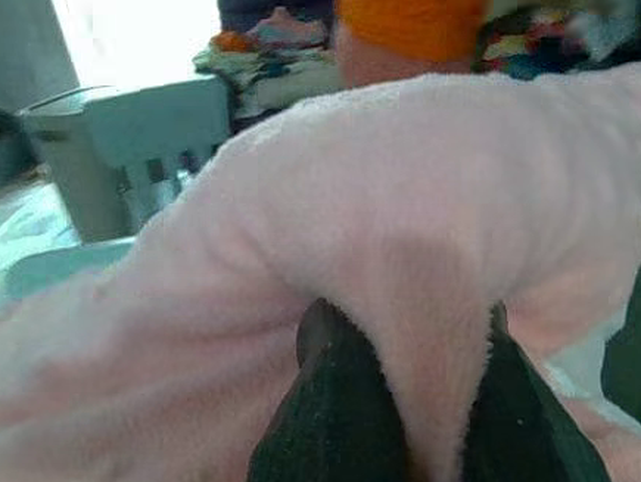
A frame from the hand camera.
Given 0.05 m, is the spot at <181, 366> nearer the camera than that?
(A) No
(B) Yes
A
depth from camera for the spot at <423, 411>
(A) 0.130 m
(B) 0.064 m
B
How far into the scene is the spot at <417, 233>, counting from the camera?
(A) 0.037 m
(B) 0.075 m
B
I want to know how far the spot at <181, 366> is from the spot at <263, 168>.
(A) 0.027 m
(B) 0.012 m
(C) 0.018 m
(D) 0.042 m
D
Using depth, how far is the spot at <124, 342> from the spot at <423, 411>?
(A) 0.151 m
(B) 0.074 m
B
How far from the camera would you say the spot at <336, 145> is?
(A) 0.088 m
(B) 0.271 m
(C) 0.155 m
A
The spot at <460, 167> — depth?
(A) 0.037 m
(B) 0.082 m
B
